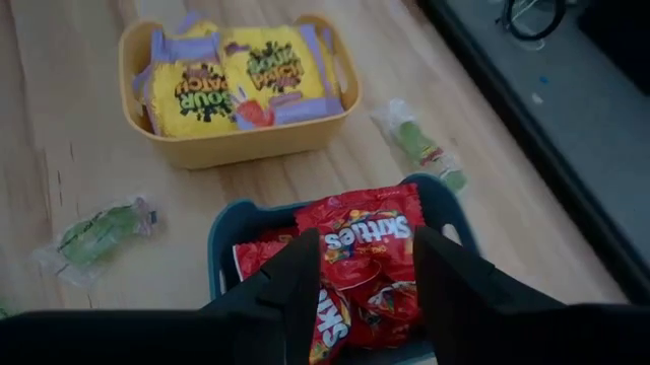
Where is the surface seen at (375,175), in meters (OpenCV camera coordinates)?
(0.040, -0.007, 0.277)

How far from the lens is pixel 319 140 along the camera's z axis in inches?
9.90

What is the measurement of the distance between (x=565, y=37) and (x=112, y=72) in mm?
2315

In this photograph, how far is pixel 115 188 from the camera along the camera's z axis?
9.19 inches

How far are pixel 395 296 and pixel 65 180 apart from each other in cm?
23.6

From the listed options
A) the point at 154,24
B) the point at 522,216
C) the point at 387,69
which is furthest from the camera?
the point at 387,69

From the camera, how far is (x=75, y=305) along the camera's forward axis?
200mm

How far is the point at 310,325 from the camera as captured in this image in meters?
0.086

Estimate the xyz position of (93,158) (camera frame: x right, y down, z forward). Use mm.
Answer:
(-171, -19, 240)

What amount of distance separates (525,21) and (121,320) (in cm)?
228.7

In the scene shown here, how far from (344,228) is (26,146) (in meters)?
0.235

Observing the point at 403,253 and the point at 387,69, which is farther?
the point at 387,69

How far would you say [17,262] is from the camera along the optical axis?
8.04 inches

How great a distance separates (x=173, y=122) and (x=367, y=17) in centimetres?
25.1

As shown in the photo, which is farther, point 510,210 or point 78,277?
point 510,210

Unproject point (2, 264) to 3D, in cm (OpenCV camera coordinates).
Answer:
(-20.1, 4.9, 20.2)

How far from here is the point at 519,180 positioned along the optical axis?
11.96 inches

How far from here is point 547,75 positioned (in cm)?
168.3

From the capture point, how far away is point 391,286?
0.192 m

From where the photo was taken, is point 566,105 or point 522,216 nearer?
point 522,216

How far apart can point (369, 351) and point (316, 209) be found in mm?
92

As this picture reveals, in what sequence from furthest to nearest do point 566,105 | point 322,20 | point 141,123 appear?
point 566,105 → point 322,20 → point 141,123

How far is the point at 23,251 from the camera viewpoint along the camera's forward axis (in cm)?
20.7
